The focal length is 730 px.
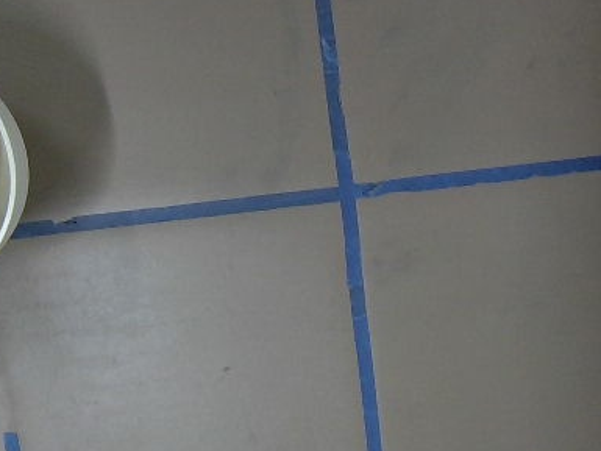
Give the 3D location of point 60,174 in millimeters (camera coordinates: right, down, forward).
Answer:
(-153, -33, 480)

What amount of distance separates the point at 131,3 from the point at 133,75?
0.043m

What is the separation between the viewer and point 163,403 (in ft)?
1.637

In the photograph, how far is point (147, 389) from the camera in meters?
0.498

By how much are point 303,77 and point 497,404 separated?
255mm

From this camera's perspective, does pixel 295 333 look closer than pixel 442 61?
No

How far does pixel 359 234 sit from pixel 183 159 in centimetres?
12.3

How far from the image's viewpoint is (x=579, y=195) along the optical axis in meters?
0.462

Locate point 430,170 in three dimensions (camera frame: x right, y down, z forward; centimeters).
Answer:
(8.3, -3.5, 46.5)

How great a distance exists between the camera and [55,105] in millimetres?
473

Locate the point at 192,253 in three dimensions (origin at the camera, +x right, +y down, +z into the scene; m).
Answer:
(-0.070, 0.019, 0.482)

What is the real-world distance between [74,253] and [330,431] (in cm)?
20.9

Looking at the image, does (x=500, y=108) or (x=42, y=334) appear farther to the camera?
(x=42, y=334)

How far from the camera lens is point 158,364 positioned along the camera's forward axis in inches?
19.49

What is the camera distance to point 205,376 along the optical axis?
494mm

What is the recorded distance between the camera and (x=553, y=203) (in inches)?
18.25

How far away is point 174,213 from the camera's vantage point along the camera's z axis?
0.478 m

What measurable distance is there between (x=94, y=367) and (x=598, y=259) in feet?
1.131

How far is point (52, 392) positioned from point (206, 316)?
119 mm

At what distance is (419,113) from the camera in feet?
1.508
